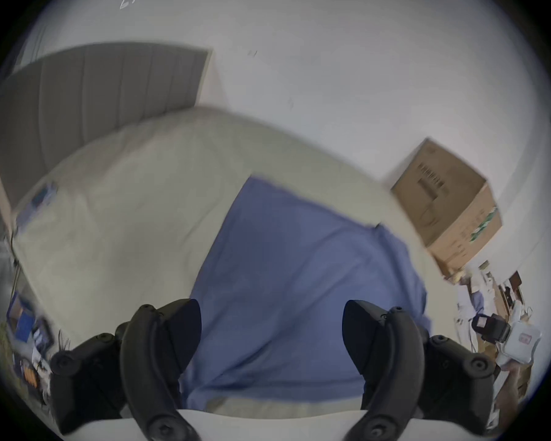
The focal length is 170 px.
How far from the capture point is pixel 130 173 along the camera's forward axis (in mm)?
290

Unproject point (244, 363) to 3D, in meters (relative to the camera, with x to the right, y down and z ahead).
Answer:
(-0.038, 0.177, 0.167)

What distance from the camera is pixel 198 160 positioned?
1.318 feet

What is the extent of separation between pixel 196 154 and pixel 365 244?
51.6 cm

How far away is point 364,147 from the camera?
99.8 cm

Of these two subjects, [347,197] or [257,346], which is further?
[347,197]

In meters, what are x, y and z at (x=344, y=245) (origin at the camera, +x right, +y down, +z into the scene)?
(0.165, 0.059, 0.391)

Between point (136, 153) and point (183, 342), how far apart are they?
47.6 centimetres

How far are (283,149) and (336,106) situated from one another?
570mm

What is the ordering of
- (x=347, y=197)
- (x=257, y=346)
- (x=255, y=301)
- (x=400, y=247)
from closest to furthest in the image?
(x=257, y=346), (x=255, y=301), (x=400, y=247), (x=347, y=197)

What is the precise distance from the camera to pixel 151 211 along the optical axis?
0.258 metres

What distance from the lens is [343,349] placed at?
0.217 m

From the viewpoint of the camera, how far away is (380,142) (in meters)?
0.950

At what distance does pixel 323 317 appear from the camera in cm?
24.9

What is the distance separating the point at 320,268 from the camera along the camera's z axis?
319 millimetres

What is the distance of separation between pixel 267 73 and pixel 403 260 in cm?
113.9

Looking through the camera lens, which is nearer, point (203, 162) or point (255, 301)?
point (255, 301)

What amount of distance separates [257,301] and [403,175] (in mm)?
1355

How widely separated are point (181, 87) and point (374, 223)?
3.563 ft

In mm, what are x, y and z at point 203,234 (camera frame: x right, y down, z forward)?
(-120, 23, 273)

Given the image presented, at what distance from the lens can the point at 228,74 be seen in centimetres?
81.2

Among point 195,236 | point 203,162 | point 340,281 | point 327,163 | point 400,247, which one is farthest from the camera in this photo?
point 327,163

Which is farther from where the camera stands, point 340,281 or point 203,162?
point 203,162
